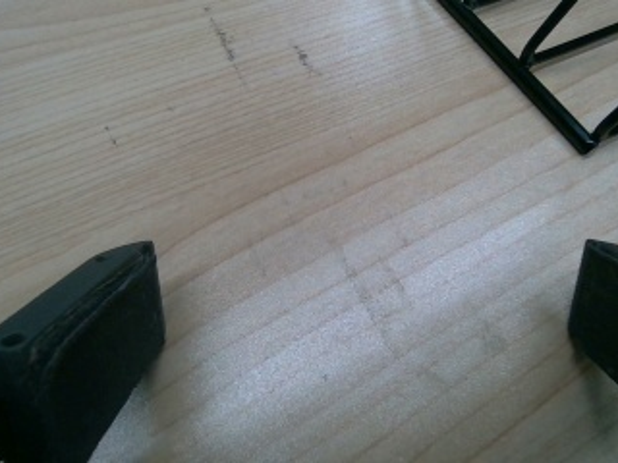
Give me the range from the camera to pixel (460, 317). No need to be exact. Answer: 97 millimetres
Range to pixel (418, 155)? No need to be exact. Answer: 118 millimetres
Length of the straight line joining pixel (460, 317) and pixel (516, 379)? No need to be exact. Answer: 17 millimetres
How much distance separates the camera from pixel (24, 263)? No need to be exact. Answer: 108 millimetres
Work out how far pixel (423, 436) is from the camera's viewpoint. No need to be exact. Answer: 87 millimetres
Measure the straight-line distance from pixel (458, 178) to pixel (24, 263). No need to be exact. Answer: 116 millimetres
How far away from the viewer does pixel (389, 147) sit? No need to be exact. Answer: 120 millimetres
